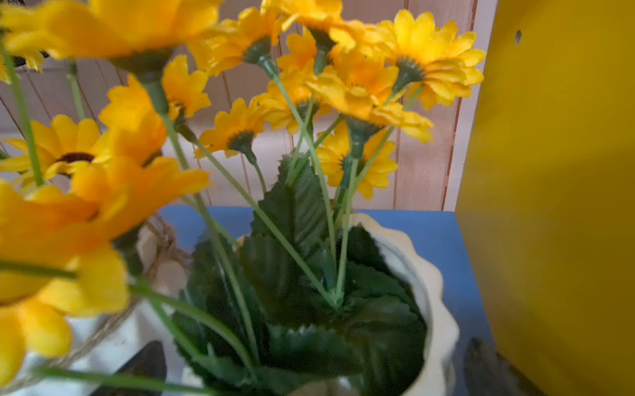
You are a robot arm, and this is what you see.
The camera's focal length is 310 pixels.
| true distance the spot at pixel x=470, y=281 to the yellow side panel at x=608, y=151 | 121 millimetres. |
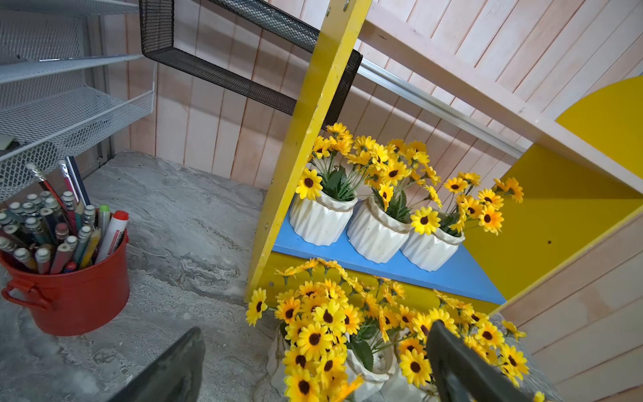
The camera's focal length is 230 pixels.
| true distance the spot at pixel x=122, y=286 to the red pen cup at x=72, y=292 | 62 millimetres. |
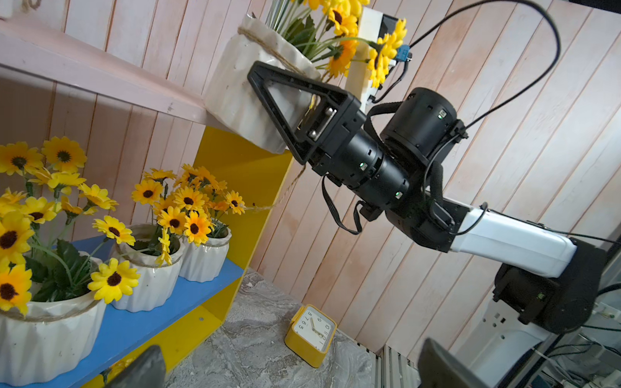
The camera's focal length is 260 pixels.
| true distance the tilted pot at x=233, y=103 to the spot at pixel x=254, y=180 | 293 millimetres. |
